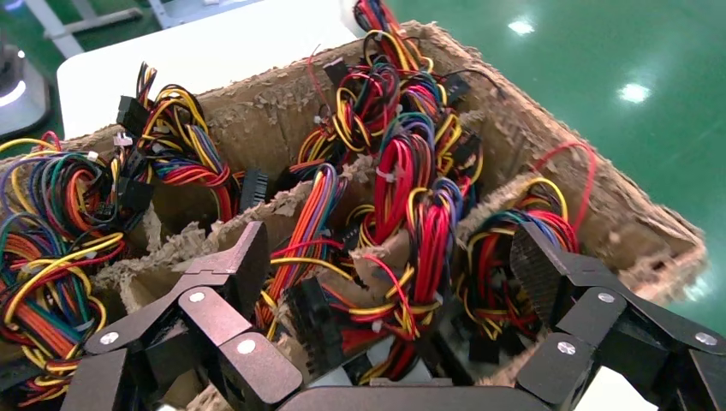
Of the open cardboard box located at x=258, y=120 and the black connector located at x=312, y=321, the one nearer the lens is the black connector.
The open cardboard box located at x=258, y=120 lies at a distance from the black connector located at x=312, y=321 of about 6.6 inches.
Of point x=650, y=336 and point x=563, y=295, the lower depth value goes to point x=650, y=336.
Point x=676, y=121 appears at a camera distance of 53.8 inches.
From the viewpoint of this photo, point x=388, y=366 is 9.0 inches away.
Comparing point x=665, y=187 and point x=683, y=265, the smaller distance from the camera belongs to point x=683, y=265.
The image puts point x=517, y=113 at a depth of 10.1 inches.
